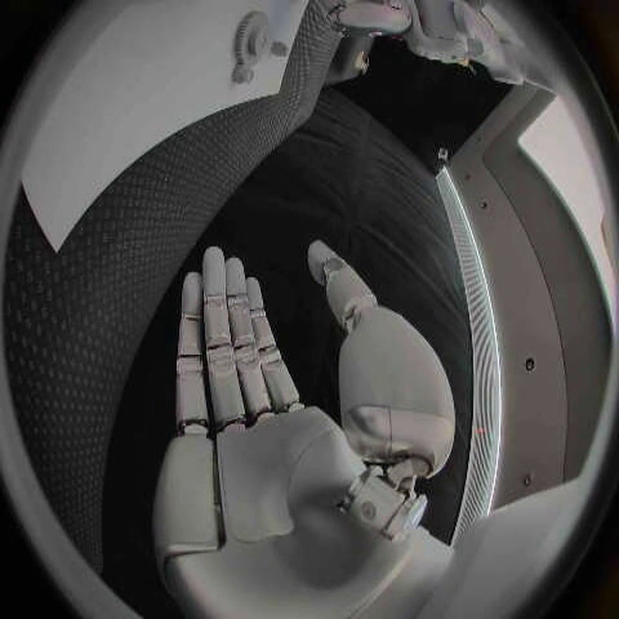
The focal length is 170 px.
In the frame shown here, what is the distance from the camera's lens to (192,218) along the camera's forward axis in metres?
0.218

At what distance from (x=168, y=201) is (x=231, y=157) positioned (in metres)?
0.142

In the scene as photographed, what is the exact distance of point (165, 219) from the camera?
16.1 centimetres

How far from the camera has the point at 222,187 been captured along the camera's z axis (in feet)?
0.856

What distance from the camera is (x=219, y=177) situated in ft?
0.780

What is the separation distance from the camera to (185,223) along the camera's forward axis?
203 millimetres

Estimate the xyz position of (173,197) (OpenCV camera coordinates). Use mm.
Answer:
(-158, -108, 159)

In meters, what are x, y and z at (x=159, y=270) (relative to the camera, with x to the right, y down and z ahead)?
(-0.194, -0.042, 0.183)

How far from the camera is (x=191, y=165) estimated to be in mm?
162

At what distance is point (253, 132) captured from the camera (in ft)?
0.850

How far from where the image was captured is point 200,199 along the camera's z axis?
215mm

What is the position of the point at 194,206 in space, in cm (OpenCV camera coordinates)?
(-16.1, -12.0, 20.8)

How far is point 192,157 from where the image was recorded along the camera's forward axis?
157 mm
